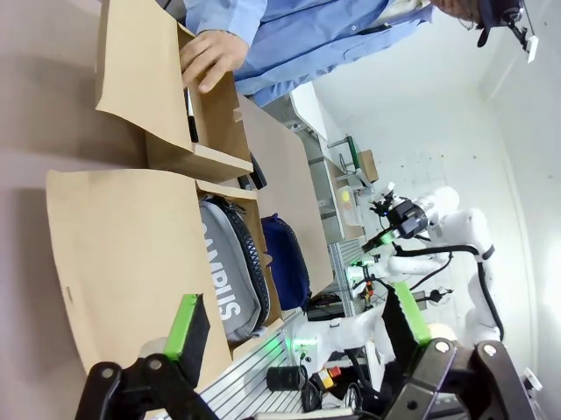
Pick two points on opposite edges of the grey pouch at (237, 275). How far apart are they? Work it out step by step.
True size ≈ 20.3 cm
Edges: (222, 199), (250, 335)
Size in the image = √((250 − 222)² + (335 − 199)²) = 139 px
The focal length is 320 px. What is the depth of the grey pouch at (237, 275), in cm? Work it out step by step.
Depth = focal length × true size / size in the image = 320 × 20.3 / 139 = 46.7 cm
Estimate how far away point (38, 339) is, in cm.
22.5
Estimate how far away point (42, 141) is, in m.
0.277
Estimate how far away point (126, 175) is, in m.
0.302
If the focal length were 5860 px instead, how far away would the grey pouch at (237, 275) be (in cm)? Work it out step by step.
Depth = focal length × true size / size in the image = 5860 × 20.3 / 139 = 855.8 cm
